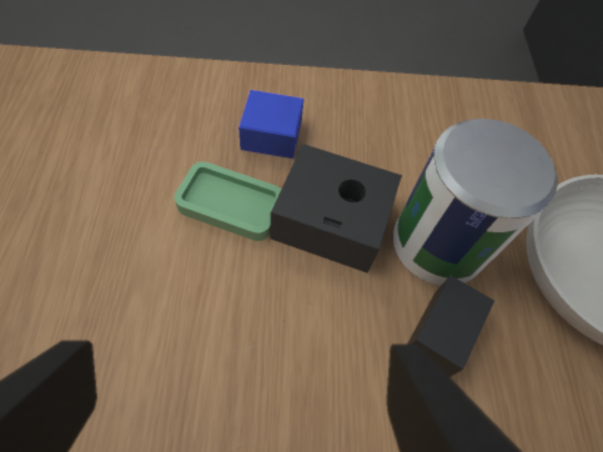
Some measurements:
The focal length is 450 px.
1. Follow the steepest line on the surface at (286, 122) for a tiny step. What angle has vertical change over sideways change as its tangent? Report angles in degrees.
0
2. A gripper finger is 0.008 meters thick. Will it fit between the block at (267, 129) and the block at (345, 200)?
Yes
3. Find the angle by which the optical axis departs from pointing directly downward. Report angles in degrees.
30
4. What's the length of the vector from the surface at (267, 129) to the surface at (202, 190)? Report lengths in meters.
0.074
